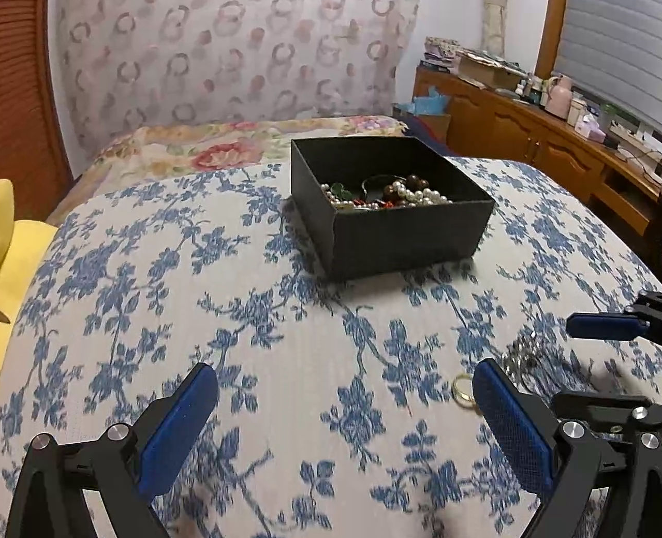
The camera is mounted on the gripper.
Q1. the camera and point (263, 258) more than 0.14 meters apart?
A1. Yes

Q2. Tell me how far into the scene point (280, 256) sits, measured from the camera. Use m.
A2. 0.237

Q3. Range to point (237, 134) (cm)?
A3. 117.1

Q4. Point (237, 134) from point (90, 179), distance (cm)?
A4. 60.6

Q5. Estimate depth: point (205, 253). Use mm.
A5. 234

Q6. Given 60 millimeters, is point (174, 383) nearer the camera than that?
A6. No

